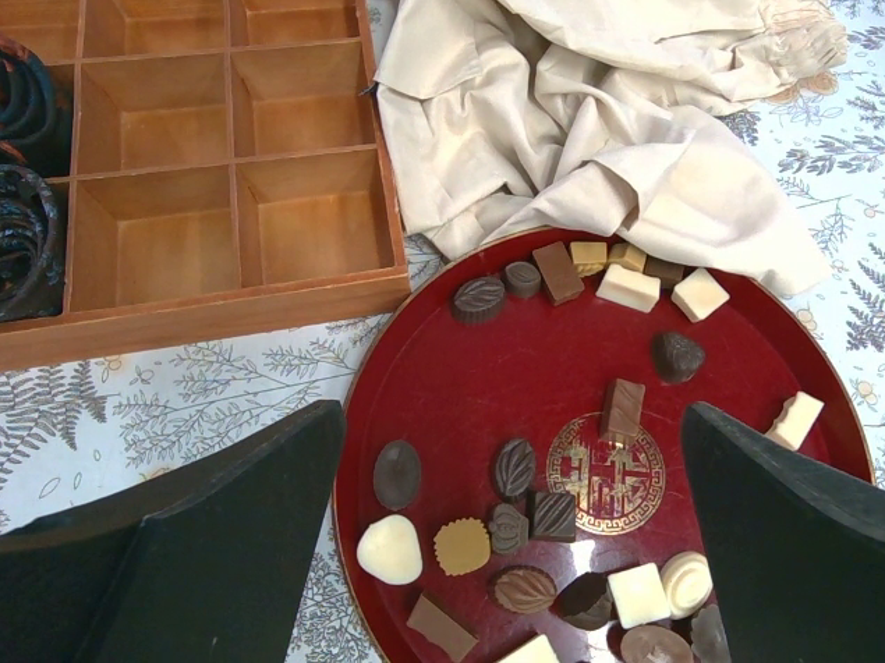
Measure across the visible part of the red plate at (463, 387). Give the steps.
Physical size ≈ 29.2 cm
Edge pixels: (353, 589), (769, 297)
Size in the image = √((769 - 353)² + (589 - 297)²) = 508 px
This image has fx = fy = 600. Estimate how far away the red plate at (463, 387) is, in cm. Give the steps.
Depth = focal length × physical size / size in the image = 600 × 29.2 / 508 = 34.5 cm
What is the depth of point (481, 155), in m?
0.39
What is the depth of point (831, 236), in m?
0.43
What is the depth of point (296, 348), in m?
0.35
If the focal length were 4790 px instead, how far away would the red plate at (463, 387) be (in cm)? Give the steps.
Depth = focal length × physical size / size in the image = 4790 × 29.2 / 508 = 275.3 cm
